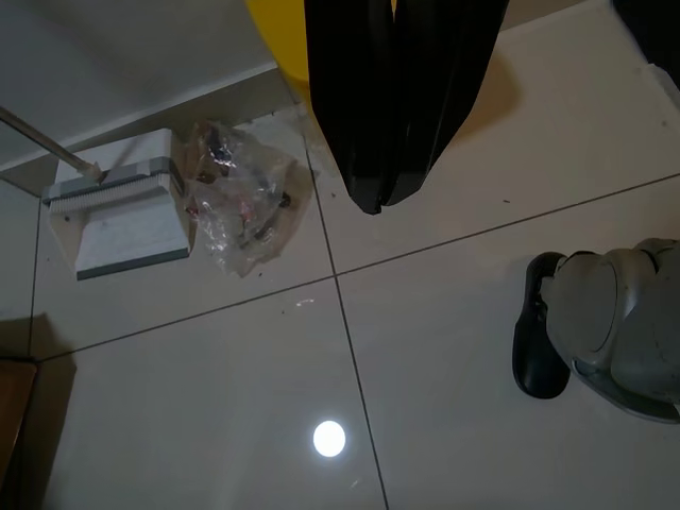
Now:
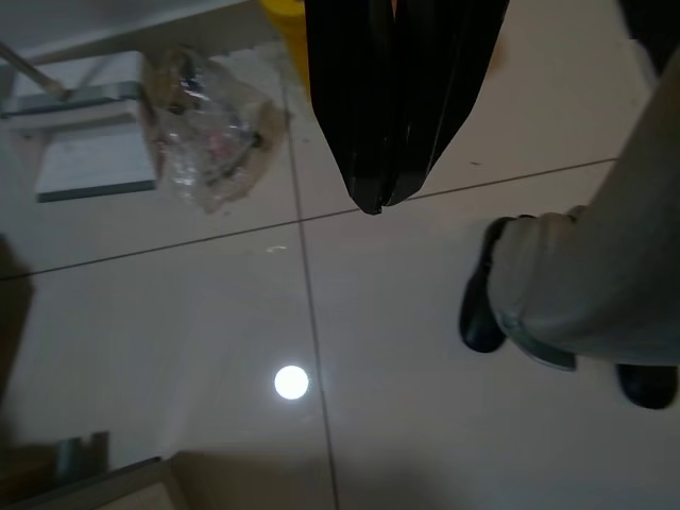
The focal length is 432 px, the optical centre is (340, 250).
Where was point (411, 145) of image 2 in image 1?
on the gripper
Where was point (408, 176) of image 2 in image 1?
on the gripper
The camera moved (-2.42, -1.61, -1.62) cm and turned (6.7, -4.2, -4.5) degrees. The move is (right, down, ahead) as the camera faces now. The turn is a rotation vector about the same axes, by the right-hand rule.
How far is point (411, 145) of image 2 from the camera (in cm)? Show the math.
In image 1: it moves with the camera, so can't triangulate
Depth ≈ 7.7 cm
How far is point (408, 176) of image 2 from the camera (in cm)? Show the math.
In image 1: it moves with the camera, so can't triangulate
Depth ≈ 8.5 cm
